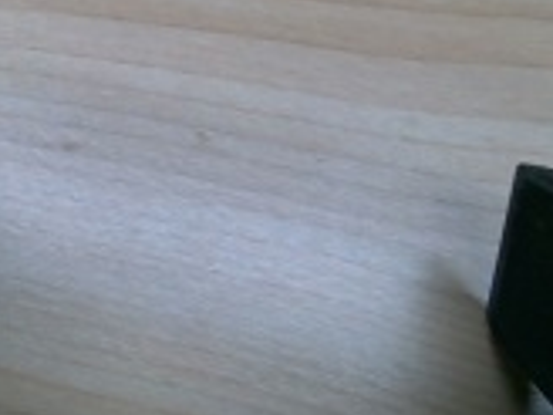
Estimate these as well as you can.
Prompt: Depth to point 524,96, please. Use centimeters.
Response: approximately 12.9 cm

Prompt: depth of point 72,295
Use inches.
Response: approximately 4.0 in

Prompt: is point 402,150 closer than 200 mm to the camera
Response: yes

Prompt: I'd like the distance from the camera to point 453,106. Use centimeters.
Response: approximately 12.6 cm

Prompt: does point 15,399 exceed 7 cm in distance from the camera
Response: yes

